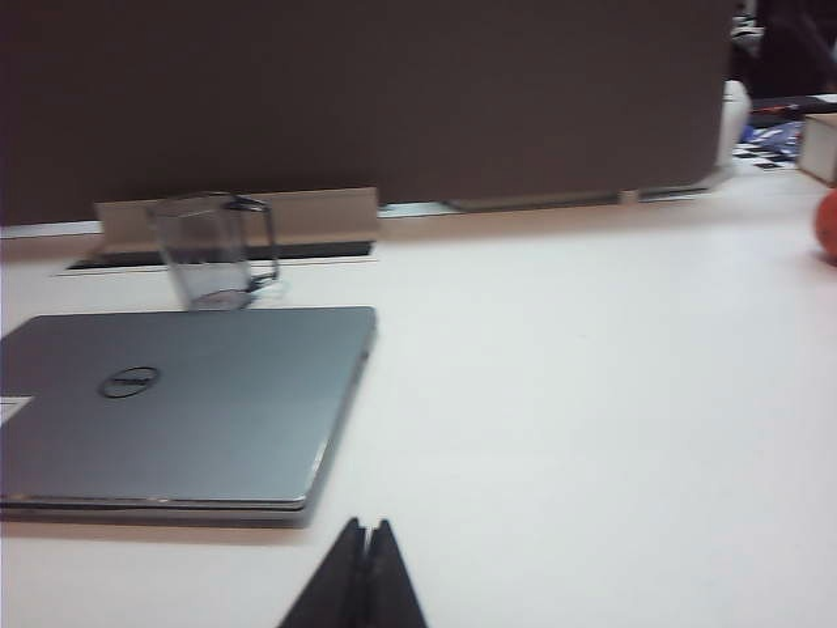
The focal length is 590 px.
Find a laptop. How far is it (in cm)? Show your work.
Pixel: (154, 418)
Opposite edges: (9, 416), (341, 416)
Size in pixels = 341 - 9 = 332 px
Physical size ≈ 22.9 cm
Distance from the camera = focal length * physical size / size in pixels = 590 * 22.9 / 332 = 40.7 cm
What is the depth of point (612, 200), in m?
0.77
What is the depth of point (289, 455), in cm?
34.4
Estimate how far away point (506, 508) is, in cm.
32.1
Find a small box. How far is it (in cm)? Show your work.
Pixel: (818, 157)
Opposite edges: (817, 114), (817, 177)
Size in pixels = 177 - 114 = 63 px
Physical size ≈ 8.2 cm
Distance from the camera = focal length * physical size / size in pixels = 590 * 8.2 / 63 = 76.8 cm
